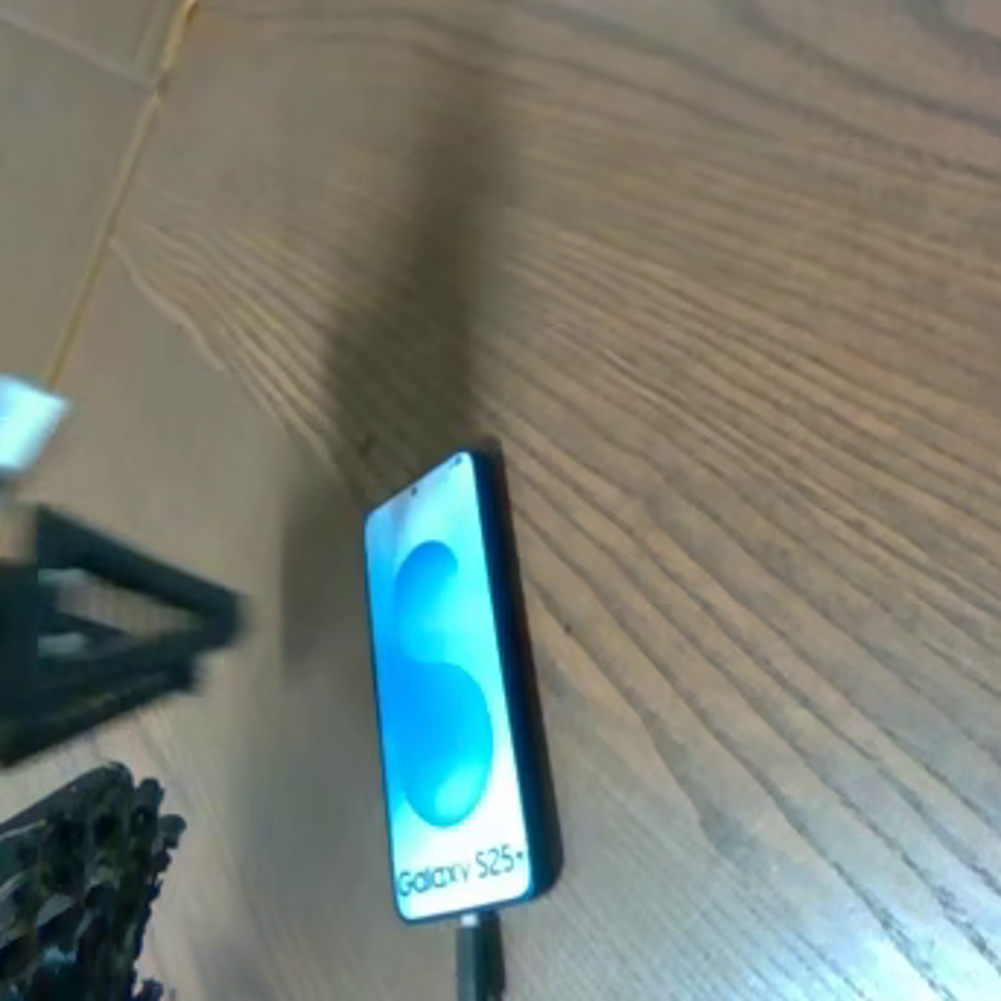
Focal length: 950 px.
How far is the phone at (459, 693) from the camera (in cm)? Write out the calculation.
Physical span ≈ 15.4 cm
Endpoints: (439, 467), (479, 909)
Span in pixels = √((479 − 439)² + (909 − 467)²) = 444 px
Distance = focal length × physical span / span in pixels = 950 × 15.4 / 444 = 33.0 cm
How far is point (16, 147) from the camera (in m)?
0.68
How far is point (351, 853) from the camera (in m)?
0.36
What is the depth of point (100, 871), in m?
0.09
